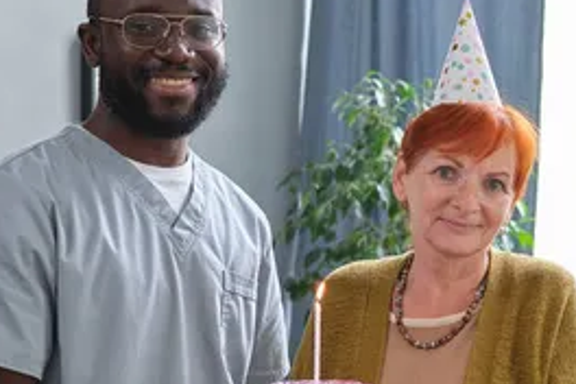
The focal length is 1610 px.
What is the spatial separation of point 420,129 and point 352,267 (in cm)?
18

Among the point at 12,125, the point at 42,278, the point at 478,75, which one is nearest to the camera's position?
the point at 42,278

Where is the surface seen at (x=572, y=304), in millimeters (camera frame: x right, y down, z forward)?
(318, 126, 1783)

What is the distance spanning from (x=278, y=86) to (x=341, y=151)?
527 millimetres

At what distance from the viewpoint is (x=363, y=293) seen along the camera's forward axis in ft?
6.06

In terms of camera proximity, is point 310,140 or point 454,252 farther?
point 310,140

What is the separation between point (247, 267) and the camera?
1.74 meters

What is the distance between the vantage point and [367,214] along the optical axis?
15.0ft

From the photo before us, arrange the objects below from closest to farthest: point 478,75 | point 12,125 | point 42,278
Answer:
point 42,278, point 478,75, point 12,125

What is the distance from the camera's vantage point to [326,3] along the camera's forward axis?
509cm

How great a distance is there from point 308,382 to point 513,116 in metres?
0.42

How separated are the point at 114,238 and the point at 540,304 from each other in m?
0.48

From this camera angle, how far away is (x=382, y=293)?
6.03 ft

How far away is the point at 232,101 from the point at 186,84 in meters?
3.38

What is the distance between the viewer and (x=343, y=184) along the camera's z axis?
4485mm

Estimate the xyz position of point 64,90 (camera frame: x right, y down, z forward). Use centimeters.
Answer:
(-64, -29, 467)

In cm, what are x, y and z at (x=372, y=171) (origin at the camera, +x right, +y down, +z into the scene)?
(23, -6, 445)

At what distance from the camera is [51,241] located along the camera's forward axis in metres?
1.60

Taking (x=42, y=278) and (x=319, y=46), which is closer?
(x=42, y=278)

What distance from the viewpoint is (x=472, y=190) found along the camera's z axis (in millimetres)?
1798

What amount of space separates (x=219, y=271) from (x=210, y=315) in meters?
0.05

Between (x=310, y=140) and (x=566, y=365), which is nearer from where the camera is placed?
(x=566, y=365)

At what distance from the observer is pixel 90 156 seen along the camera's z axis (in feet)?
5.48
